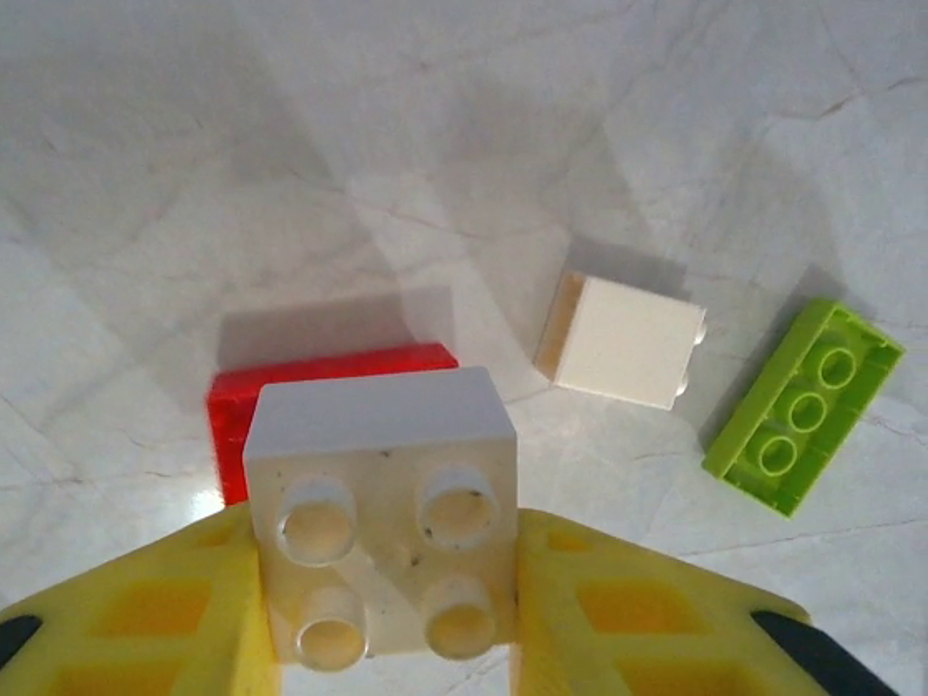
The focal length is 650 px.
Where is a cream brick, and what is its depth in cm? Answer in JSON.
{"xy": [379, 437], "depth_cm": 7.9}
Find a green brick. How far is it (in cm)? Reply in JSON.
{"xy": [804, 406], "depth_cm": 20.3}
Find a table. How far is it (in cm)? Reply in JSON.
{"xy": [117, 150], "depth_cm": 16.6}
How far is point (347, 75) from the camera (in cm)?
17.1
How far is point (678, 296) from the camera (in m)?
0.198
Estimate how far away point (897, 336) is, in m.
0.213
